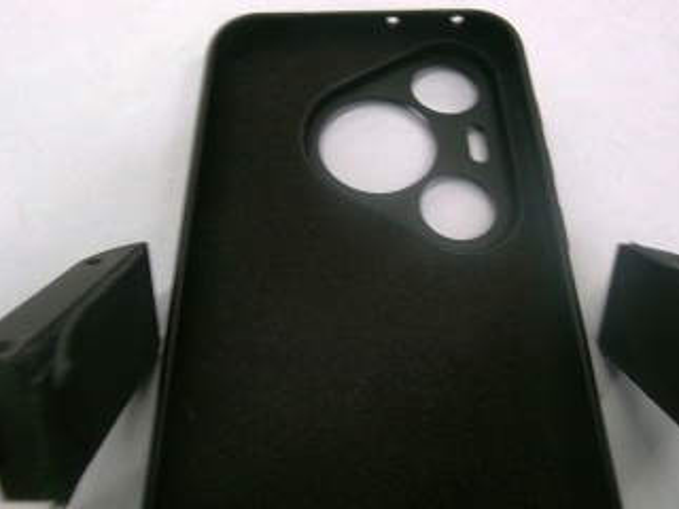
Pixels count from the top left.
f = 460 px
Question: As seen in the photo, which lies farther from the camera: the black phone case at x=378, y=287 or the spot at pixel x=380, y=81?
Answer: The spot at pixel x=380, y=81 is the farther one.

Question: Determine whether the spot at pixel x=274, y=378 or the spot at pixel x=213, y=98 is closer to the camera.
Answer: The spot at pixel x=274, y=378 is nearer the lens.

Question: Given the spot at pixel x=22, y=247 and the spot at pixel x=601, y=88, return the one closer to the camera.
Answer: The spot at pixel x=22, y=247, it seems.

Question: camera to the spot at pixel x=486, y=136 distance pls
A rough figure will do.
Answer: The depth is 12 cm.

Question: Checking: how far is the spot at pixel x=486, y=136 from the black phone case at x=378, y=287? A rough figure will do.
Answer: That's roughly 5 cm.

